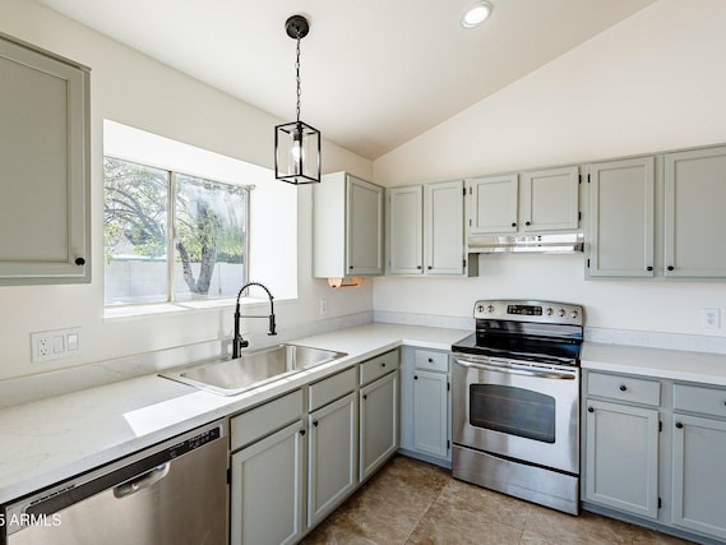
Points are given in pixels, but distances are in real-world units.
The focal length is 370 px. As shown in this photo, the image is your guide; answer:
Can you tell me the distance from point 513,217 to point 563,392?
1.19 m

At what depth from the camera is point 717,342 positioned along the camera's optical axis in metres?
2.21

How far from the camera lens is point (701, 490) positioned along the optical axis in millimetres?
1860

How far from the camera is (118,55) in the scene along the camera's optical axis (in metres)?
1.78

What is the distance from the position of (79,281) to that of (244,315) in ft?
3.48

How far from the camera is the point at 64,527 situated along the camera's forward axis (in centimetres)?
111

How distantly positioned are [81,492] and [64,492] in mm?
46

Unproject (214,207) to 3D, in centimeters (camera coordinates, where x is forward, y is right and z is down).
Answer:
(266, -103, -46)

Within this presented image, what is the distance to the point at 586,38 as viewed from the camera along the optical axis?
2610 mm

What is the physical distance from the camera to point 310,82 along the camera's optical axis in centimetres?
234

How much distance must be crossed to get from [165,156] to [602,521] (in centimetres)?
329

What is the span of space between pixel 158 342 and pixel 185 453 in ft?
2.56

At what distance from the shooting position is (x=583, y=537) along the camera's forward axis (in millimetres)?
1998

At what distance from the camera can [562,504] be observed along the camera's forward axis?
2.19 meters

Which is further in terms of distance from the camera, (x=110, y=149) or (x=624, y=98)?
(x=624, y=98)

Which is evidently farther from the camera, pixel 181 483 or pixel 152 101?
pixel 152 101

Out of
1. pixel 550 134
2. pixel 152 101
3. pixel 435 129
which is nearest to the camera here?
pixel 152 101

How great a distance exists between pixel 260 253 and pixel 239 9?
1585 millimetres

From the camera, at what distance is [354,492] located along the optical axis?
2377mm

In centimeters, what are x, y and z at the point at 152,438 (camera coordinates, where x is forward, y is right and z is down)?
(126, -69, 55)

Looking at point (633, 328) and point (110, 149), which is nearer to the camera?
point (110, 149)

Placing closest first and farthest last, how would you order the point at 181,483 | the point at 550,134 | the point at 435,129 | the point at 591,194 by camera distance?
the point at 181,483 < the point at 591,194 < the point at 550,134 < the point at 435,129

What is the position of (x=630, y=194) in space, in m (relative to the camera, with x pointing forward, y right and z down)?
(2.23, 1.65, -0.48)
